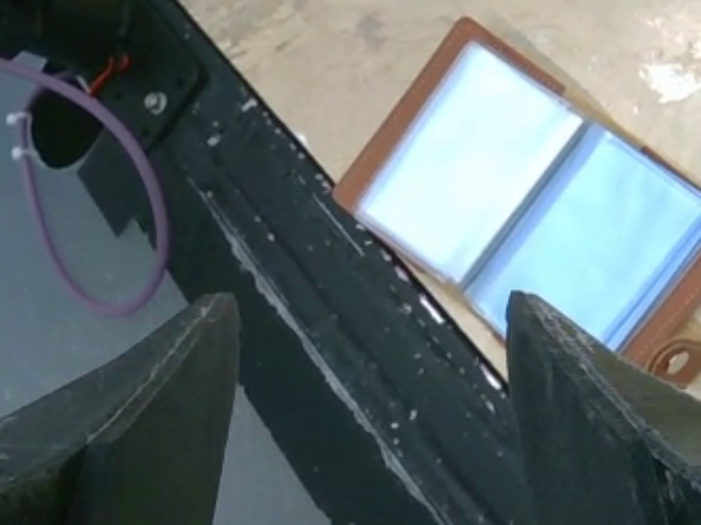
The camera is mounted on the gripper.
Next: the spot at pixel (621, 168) or the spot at pixel (229, 352), which is closer to the camera? -> Weighing the spot at pixel (621, 168) against the spot at pixel (229, 352) for camera distance, the nearer is the spot at pixel (229, 352).
The spot at pixel (358, 123) is how far from the camera? -> The spot at pixel (358, 123) lies at roughly 42.5 centimeters from the camera.
Can you tell how far the spot at pixel (477, 413) is from the camera? -> From where the picture was taken, the spot at pixel (477, 413) is about 36.8 centimeters away.
How far off is the spot at pixel (615, 197) from whoever took this picture? -> Relative to the camera, the spot at pixel (615, 197) sits at a depth of 33.0 centimeters.
Checking: how far is the spot at pixel (653, 41) from the spot at pixel (358, 123)? -> distance from the spot at pixel (653, 41) to the spot at pixel (358, 123) is roughly 15.1 centimeters
Estimate depth: the spot at pixel (653, 41). -> The camera is separated from the spot at pixel (653, 41) by 33.8 centimeters.
